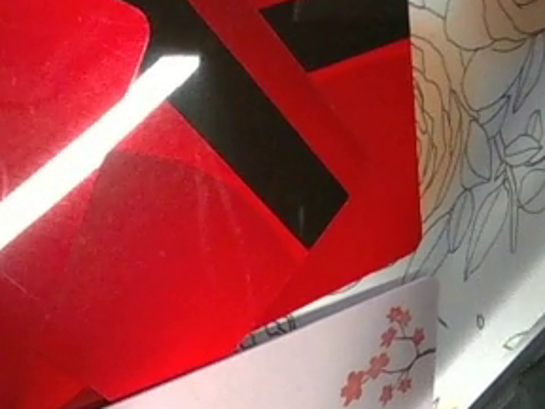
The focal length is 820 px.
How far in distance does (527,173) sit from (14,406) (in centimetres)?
10.3

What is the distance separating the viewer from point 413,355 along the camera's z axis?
6.04 inches

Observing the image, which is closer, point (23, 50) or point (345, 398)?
point (23, 50)

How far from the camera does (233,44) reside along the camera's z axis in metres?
0.114

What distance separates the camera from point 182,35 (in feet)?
0.357

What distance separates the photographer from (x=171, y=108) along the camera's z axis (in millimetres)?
110

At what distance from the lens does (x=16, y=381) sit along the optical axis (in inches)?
4.09

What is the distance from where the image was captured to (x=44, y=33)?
0.316ft

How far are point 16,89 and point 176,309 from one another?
4.0cm

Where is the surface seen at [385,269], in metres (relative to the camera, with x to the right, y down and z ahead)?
(0.018, 0.011, 0.144)

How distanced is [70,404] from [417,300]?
0.067 metres

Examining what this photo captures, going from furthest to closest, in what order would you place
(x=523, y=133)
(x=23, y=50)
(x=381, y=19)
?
(x=523, y=133), (x=381, y=19), (x=23, y=50)

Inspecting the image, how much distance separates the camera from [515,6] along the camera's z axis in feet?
0.486

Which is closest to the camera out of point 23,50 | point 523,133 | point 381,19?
point 23,50

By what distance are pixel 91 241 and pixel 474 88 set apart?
0.074 m

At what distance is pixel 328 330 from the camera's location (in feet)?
0.451

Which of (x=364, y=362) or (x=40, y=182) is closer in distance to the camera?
(x=40, y=182)

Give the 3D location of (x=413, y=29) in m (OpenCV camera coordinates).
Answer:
(0.021, -0.027, 0.136)

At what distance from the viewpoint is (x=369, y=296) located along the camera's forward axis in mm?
144

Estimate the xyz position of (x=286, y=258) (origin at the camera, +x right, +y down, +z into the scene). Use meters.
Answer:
(0.002, 0.008, 0.129)

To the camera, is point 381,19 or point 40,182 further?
point 381,19
